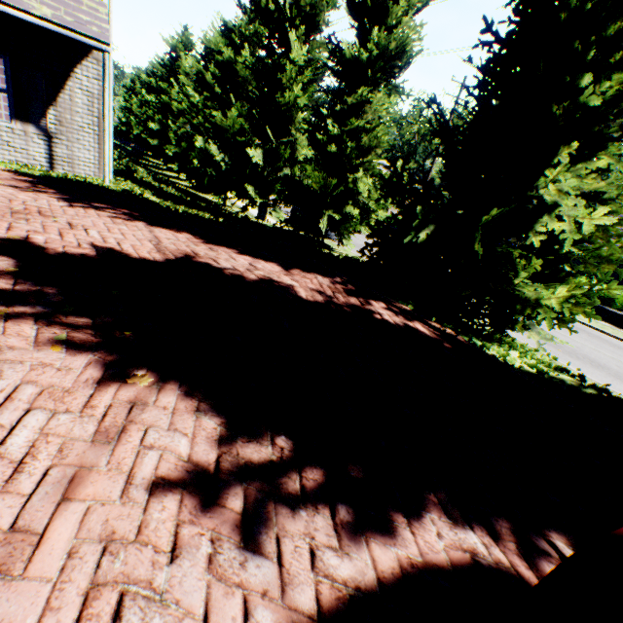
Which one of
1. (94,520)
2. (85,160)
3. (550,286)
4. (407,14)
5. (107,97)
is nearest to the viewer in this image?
(94,520)

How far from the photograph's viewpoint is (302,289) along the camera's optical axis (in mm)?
4969

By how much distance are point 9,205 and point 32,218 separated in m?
0.67

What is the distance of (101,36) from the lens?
763 cm

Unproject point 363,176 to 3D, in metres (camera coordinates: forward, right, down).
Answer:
(9.40, 1.57, -4.07)

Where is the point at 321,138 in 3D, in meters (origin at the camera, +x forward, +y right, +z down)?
(9.23, 0.30, -5.12)

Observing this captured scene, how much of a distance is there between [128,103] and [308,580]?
71213mm

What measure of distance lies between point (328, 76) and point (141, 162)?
1108 inches

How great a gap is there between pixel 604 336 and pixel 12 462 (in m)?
20.7

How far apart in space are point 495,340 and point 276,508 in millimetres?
5741

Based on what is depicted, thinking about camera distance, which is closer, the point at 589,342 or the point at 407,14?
the point at 407,14

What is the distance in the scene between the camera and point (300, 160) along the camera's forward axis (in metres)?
14.5

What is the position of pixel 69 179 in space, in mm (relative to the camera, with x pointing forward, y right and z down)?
(8195, -6364, -3470)

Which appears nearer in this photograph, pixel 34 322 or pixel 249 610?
pixel 249 610

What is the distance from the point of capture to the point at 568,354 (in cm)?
1098

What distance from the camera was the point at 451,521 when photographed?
7.34 feet

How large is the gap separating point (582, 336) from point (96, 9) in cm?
2047

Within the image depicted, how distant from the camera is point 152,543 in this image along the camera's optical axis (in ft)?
5.17

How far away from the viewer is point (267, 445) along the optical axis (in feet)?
7.47

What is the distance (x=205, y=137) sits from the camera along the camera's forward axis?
2205cm

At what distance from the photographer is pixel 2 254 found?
11.2 ft

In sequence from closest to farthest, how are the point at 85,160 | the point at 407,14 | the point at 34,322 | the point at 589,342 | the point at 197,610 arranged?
the point at 197,610 → the point at 34,322 → the point at 407,14 → the point at 85,160 → the point at 589,342

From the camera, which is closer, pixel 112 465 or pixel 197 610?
pixel 197 610
